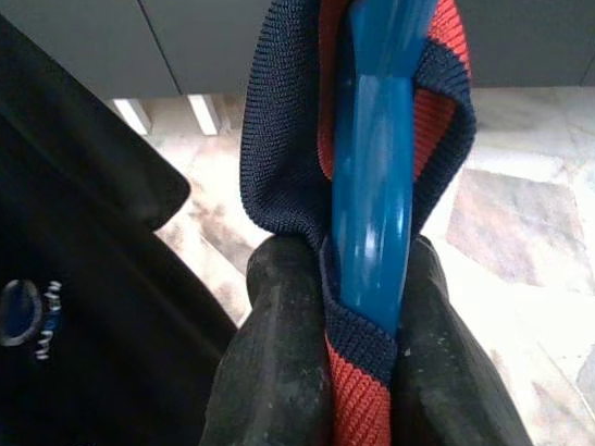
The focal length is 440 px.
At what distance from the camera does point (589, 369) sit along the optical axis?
712mm

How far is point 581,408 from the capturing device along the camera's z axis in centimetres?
68.3

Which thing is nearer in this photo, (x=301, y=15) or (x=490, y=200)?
(x=301, y=15)

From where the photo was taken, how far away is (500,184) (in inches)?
36.09

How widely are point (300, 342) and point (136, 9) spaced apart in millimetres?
814

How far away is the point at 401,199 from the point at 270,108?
33mm

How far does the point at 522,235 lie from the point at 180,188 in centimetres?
71.1

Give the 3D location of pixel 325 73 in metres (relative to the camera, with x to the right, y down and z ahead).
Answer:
(0.005, -0.026, 0.076)

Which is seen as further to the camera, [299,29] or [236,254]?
[236,254]

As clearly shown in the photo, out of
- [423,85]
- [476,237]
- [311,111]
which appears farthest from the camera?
[476,237]

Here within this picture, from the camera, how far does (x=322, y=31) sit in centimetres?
7.2

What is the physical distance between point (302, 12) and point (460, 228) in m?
0.872

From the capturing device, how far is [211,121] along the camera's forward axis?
1.047 metres

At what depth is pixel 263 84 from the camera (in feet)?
0.261

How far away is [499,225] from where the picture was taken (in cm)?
86.9

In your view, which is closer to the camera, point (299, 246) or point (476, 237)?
point (299, 246)

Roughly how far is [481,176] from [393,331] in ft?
3.142

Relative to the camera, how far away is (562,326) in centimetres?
75.4

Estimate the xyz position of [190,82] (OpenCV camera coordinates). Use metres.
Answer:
(-0.206, -0.272, 0.857)

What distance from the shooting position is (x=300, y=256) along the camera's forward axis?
8.2 centimetres

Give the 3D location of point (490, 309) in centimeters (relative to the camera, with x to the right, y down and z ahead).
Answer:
(35.2, 15.9, 78.7)

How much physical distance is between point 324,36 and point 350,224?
3.3cm

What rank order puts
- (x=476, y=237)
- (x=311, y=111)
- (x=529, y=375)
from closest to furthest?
(x=311, y=111)
(x=529, y=375)
(x=476, y=237)
